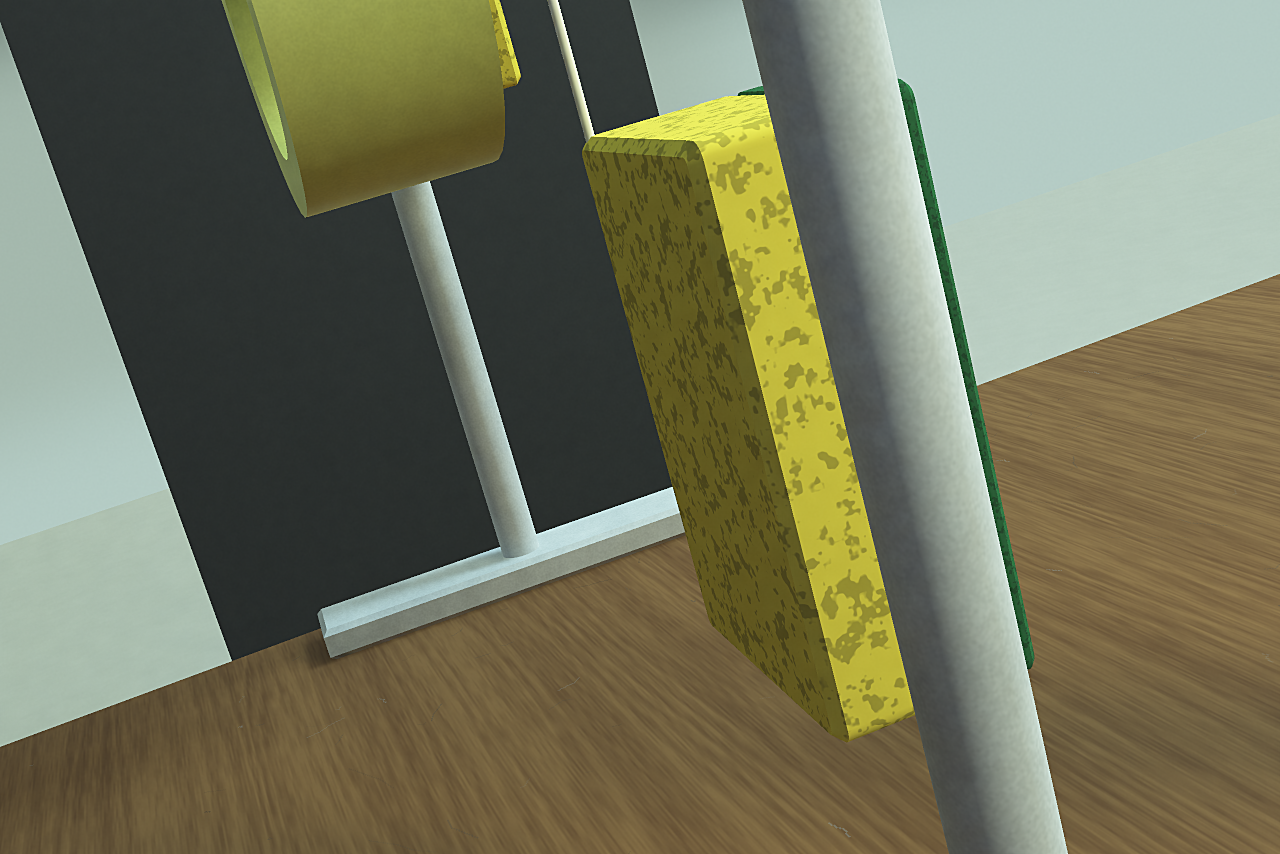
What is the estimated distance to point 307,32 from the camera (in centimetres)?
32.6

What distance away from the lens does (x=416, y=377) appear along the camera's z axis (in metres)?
1.382

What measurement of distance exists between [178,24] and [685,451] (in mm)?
1107

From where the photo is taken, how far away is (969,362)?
248mm

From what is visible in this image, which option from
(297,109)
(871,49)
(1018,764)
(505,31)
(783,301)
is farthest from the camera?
(505,31)

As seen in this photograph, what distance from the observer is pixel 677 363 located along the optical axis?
0.892 ft

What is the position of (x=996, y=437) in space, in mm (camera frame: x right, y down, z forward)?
(140, 4, 618)

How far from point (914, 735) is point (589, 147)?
19.8cm

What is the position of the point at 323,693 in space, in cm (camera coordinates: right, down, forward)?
(-11.0, 9.3, 54.7)

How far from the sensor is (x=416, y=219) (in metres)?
0.562

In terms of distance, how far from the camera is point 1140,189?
464.7cm

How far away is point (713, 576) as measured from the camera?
0.975 ft

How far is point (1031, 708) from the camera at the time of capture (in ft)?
0.621

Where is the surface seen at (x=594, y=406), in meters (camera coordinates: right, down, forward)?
(-0.042, -0.019, 1.440)

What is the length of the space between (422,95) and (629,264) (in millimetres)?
88

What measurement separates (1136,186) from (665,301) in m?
4.733

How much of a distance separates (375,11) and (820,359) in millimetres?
143

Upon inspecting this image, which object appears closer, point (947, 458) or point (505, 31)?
point (947, 458)

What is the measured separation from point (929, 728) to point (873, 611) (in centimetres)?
6.1

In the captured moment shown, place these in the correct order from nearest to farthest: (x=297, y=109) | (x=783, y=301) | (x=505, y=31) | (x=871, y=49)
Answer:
(x=871, y=49), (x=783, y=301), (x=297, y=109), (x=505, y=31)

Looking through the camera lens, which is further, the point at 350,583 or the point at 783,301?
the point at 350,583

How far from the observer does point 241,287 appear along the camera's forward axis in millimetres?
1321
